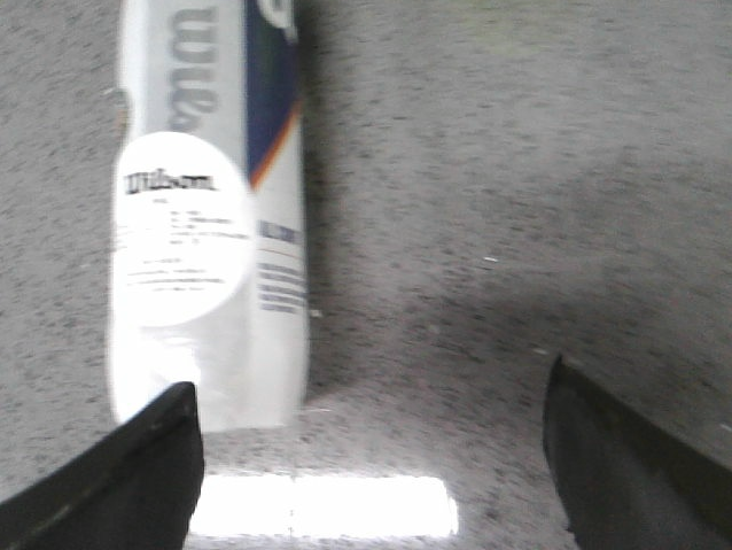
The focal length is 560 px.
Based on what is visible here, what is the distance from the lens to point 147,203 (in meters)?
0.204

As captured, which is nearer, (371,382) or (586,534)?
(586,534)

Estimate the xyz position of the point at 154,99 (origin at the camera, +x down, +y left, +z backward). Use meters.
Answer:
(-0.066, 0.079, -0.210)

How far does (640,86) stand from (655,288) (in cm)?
9.4

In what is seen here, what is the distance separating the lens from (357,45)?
28.5 cm

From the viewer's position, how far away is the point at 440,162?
0.267m

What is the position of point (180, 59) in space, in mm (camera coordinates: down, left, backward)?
(-82, 70, -213)

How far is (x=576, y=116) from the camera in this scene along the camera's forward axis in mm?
262

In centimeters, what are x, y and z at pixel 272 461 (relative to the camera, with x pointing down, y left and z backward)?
(8.3, 4.2, -25.6)

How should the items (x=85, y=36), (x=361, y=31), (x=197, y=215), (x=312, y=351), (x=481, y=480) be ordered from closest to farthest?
(x=197, y=215) < (x=481, y=480) < (x=312, y=351) < (x=361, y=31) < (x=85, y=36)

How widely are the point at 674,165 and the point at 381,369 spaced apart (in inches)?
6.20

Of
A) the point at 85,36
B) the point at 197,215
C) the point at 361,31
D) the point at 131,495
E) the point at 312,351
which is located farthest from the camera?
the point at 85,36

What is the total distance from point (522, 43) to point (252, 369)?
199mm

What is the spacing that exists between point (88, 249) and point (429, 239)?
17.2 centimetres

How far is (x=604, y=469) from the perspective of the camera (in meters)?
0.091

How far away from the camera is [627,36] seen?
26.6cm

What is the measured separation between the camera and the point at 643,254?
24.7 centimetres

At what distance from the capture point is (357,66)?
0.283 m

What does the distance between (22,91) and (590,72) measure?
299 mm

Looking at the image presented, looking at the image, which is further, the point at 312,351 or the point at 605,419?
the point at 312,351

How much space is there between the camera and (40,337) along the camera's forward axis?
282mm

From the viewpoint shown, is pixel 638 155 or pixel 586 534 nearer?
pixel 586 534
